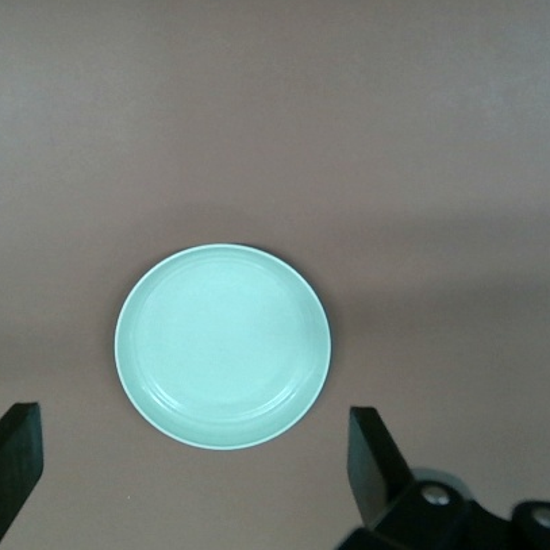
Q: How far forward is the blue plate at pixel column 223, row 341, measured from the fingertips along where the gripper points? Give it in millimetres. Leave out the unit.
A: 329
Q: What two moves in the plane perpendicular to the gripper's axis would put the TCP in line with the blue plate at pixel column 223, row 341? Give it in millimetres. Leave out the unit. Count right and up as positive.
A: [4, -88]
